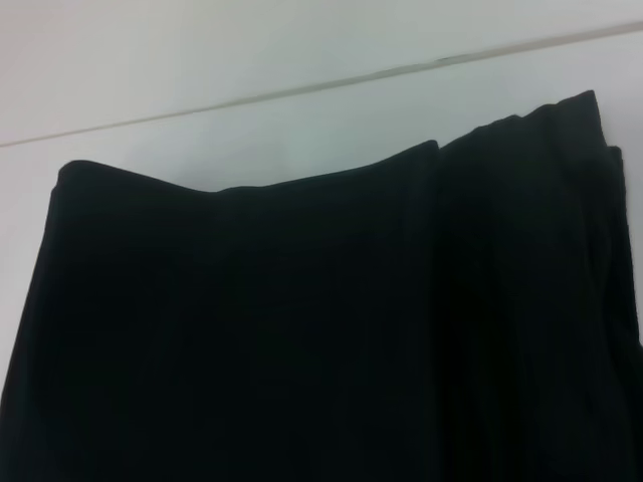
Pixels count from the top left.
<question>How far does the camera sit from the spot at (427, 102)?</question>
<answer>Around 30 centimetres.</answer>
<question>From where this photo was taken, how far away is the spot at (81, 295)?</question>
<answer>It's roughly 26 centimetres from the lens.</answer>
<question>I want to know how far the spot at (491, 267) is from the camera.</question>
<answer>Around 24 centimetres.</answer>
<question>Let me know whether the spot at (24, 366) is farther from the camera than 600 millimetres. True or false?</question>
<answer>false</answer>
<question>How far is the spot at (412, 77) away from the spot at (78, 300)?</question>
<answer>Around 19 centimetres.</answer>
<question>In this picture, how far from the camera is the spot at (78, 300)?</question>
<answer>26 centimetres, roughly.</answer>
